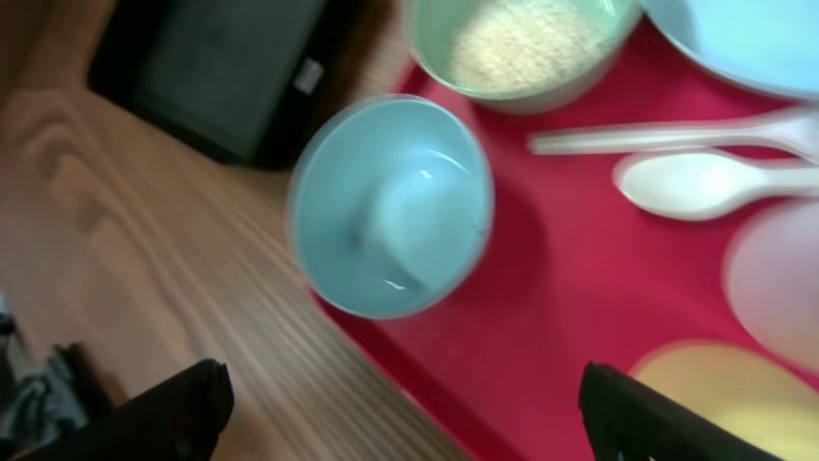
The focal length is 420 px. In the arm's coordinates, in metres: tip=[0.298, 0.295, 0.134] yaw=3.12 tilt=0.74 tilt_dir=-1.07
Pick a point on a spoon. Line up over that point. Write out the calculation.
Spoon: pixel (692, 183)
Spot straight below the gripper: (516, 342)
Gap right in the picture: about 0.087 m
Gap up in the picture: about 0.076 m
Picture right, in the arm's axes = (cos(yaw), sin(yaw)) = (cos(3.12), sin(3.12)) = (-1.000, 0.022)
Picture up, in the arm's axes = (-sin(yaw), cos(yaw)) = (-0.022, -1.000)
Move = gap right * picture right + gap up * picture up = 0.087 * (-1.000, 0.022) + 0.076 * (-0.022, -1.000) = (-0.089, -0.074) m
New position = tip + move = (0.298, 0.295) + (-0.089, -0.074) = (0.209, 0.221) m
Length of the move = sqrt((-0.089)^2 + (-0.074)^2) = 0.116 m
Lined up before moving (within 0.02 m)? 0.116 >= 0.02, so no
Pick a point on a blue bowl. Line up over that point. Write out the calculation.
Blue bowl: pixel (390, 205)
Spot straight below the gripper: (516, 342)
Gap right in the picture: about -0.075 m
Gap up in the picture: about 0.083 m
Picture right, in the arm's axes = (cos(yaw), sin(yaw)) = (cos(3.12), sin(3.12)) = (-1.000, 0.022)
Picture up, in the arm's axes = (-sin(yaw), cos(yaw)) = (-0.022, -1.000)
Move = gap right * picture right + gap up * picture up = -0.075 * (-1.000, 0.022) + 0.083 * (-0.022, -1.000) = (0.073, -0.085) m
New position = tip + move = (0.298, 0.295) + (0.073, -0.085) = (0.371, 0.210) m
Length of the move = sqrt(0.073^2 + (-0.085)^2) = 0.112 m
Lined up before moving (within 0.02 m)? 0.112 >= 0.02, so no
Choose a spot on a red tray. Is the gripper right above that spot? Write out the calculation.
Red tray: pixel (593, 287)
Spot straight below the gripper: (516, 342)
Gap right in the picture: about 0.040 m
Gap up in the picture: about 0.029 m
Picture right, in the arm's axes = (cos(yaw), sin(yaw)) = (cos(3.12), sin(3.12)) = (-1.000, 0.022)
Picture up, in the arm's axes = (-sin(yaw), cos(yaw)) = (-0.022, -1.000)
Move = gap right * picture right + gap up * picture up = 0.040 * (-1.000, 0.022) + 0.029 * (-0.022, -1.000) = (-0.041, -0.028) m
New position = tip + move = (0.298, 0.295) + (-0.041, -0.028) = (0.257, 0.267) m
Length of the move = sqrt((-0.041)^2 + (-0.028)^2) = 0.050 m
Lined up (within 0.02 m)? 0.050 >= 0.02, so no
